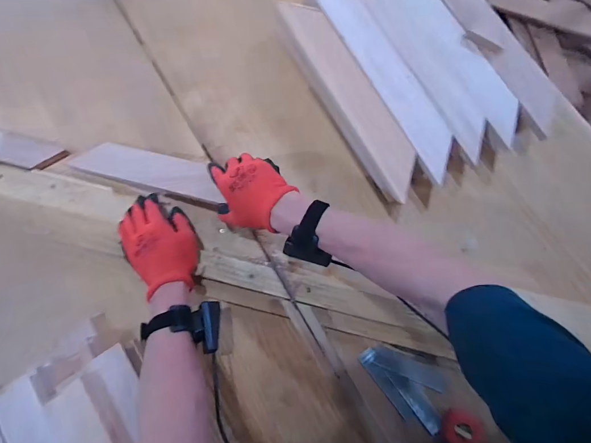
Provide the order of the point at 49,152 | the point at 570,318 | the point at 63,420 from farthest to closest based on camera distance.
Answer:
the point at 49,152, the point at 570,318, the point at 63,420

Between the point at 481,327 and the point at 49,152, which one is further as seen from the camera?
the point at 49,152

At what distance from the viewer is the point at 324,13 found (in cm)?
51.8

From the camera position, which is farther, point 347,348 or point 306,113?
point 306,113

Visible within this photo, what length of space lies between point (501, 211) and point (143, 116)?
671 mm

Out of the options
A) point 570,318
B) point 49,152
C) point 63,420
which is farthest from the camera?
point 49,152

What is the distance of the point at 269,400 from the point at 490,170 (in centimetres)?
54.1

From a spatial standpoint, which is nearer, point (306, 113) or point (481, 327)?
point (481, 327)

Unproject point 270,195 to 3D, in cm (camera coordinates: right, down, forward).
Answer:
(-3.4, -3.5, 42.7)

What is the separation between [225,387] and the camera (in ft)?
1.670

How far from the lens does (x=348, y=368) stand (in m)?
0.507

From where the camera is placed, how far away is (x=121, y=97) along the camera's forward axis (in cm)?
59.1

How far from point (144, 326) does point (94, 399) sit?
0.443 feet

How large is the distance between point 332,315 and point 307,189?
21.6cm

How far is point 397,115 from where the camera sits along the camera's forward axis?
49.4 cm

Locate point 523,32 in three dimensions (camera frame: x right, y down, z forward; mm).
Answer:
(1011, -843, 1431)

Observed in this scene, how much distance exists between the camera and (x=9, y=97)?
0.613m

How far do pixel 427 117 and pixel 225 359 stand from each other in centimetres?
50.3

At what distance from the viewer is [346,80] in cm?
50.2

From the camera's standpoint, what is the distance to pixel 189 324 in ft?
1.374

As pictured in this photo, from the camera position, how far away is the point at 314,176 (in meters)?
0.563

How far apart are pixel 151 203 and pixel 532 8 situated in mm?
1852

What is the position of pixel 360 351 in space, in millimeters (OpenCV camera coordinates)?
(105, 209, 506)
